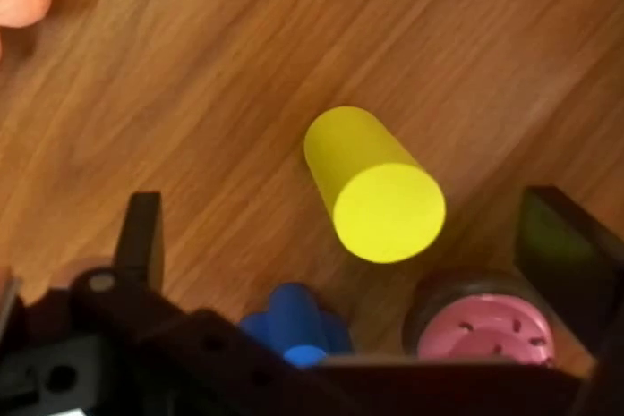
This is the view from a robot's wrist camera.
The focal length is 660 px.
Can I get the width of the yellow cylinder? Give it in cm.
about 2.7cm
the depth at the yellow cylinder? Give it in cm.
about 17.4cm
